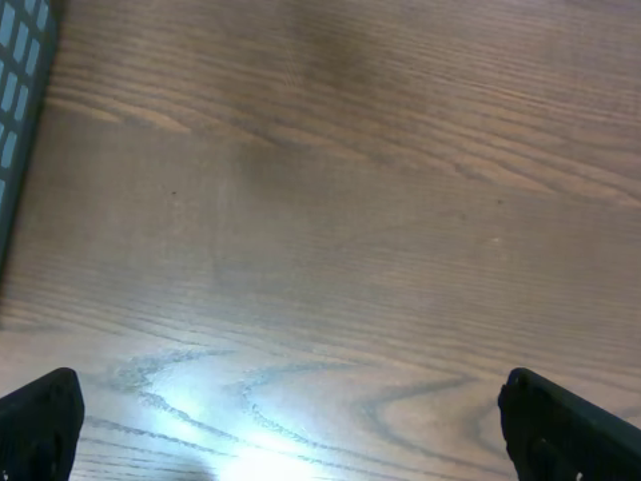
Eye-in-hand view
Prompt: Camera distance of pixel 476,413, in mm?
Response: about 401 mm

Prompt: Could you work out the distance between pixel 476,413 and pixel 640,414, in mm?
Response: about 161 mm

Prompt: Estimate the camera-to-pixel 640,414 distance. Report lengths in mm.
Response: about 426 mm

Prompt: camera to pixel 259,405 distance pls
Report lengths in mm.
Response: about 371 mm

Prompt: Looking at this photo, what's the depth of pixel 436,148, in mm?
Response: about 412 mm

